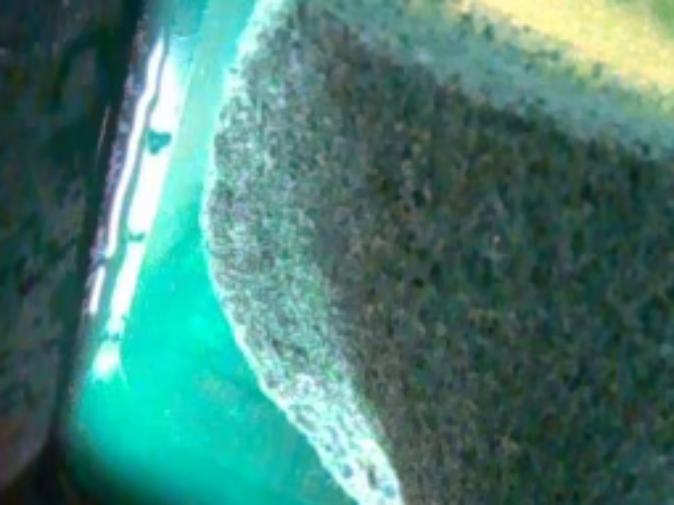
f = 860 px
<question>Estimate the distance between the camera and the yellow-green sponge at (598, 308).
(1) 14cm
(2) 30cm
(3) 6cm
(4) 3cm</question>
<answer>(3)</answer>
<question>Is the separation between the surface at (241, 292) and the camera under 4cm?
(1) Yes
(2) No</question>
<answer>(2)</answer>
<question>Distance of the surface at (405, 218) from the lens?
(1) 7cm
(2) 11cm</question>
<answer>(1)</answer>
